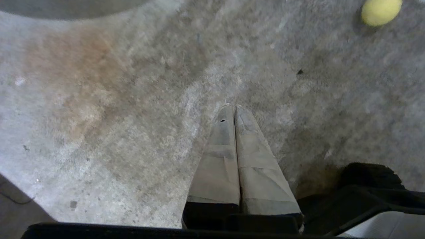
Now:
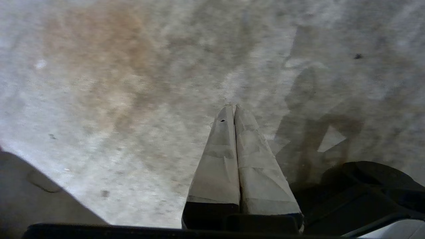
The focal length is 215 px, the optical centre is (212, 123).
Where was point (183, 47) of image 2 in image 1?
[146, 66]
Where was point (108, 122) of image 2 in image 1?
[79, 133]
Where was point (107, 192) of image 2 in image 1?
[75, 203]
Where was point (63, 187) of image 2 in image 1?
[32, 198]
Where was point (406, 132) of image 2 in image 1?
[352, 140]
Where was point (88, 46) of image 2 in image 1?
[63, 65]
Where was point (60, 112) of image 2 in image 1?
[35, 124]
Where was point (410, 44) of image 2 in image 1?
[343, 61]
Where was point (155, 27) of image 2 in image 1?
[122, 48]
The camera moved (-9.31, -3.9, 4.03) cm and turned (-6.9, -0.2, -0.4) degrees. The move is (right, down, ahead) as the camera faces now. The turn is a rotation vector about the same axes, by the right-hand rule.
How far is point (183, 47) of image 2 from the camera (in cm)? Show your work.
Same point in image 1: (146, 66)
Lens distortion: small
Without the rotation = (146, 66) rotated by (6.9, 0.2, 0.4) degrees = (145, 37)
Disparity in x = 145 - 183 = -38 px
Pixels from centre = 145 - 212 = -67 px
Depth = (focal length * move right - pixels from centre * move ahead) / disparity = (215 * (-9.31) - (-67) * 4.03) / (-38) = (-2001.65 - (-270.01)) / (-38) = -1731.64 / (-38) = 45.6 cm
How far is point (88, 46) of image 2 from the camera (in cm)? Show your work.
Same point in image 1: (63, 65)
Lens distortion: small
Without the rotation = (63, 65) rotated by (6.9, 0.2, 0.4) degrees = (58, 35)
Disparity in x = 58 - 88 = -30 px
Pixels from centre = 58 - 212 = -154 px
Depth = (focal length * move right - pixels from centre * move ahead) / disparity = (215 * (-9.31) - (-154) * 4.03) / (-30) = (-2001.65 - (-620.62)) / (-30) = -1381.03 / (-30) = 46.0 cm
